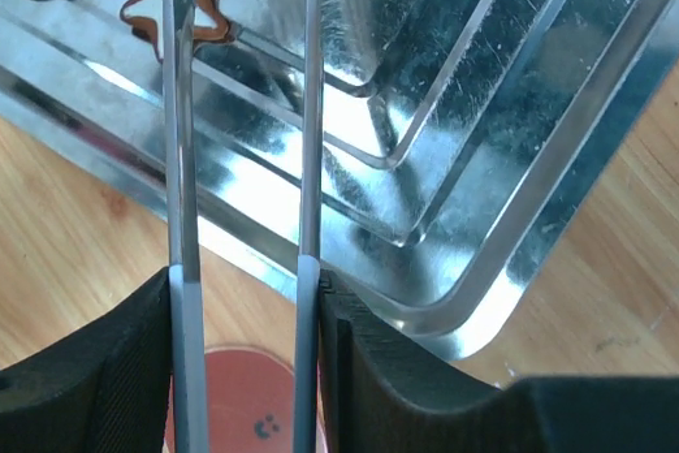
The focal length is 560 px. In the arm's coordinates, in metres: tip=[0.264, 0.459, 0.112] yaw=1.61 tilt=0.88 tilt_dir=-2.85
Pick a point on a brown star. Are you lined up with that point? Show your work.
Brown star: at (141, 12)
Spot straight below the gripper: (322, 251)
Gap right in the image ≈ -0.077 m
Gap up in the image ≈ 0.104 m
Image right, in the arm's axes = (cos(yaw), sin(yaw)) = (cos(1.61), sin(1.61)) = (-0.039, 0.999)
Image up, in the arm's axes = (-sin(yaw), cos(yaw)) = (-0.999, -0.039)
Move = gap right · image right + gap up · image up = -0.077 · (-0.039, 0.999) + 0.104 · (-0.999, -0.039) = (-0.101, -0.081) m
Goal = tip + move = (0.264, 0.459) + (-0.101, -0.081) = (0.163, 0.378) m
Length of the move = √((-0.101)² + (-0.081)²) = 0.129 m
Lined up (within 0.02 m)? 0.129 ≥ 0.02, so no
